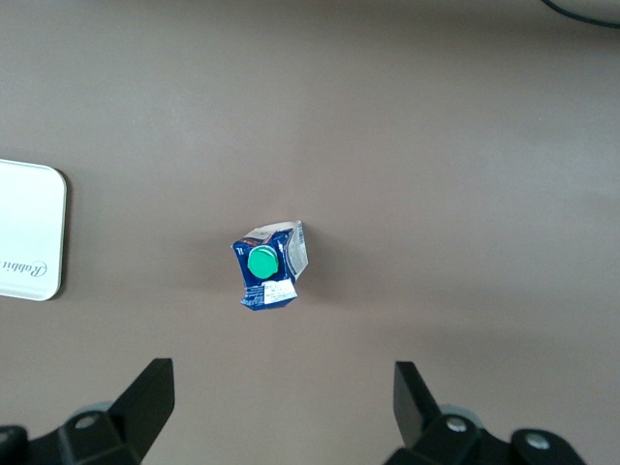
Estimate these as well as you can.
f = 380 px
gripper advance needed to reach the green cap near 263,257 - 0.248 m
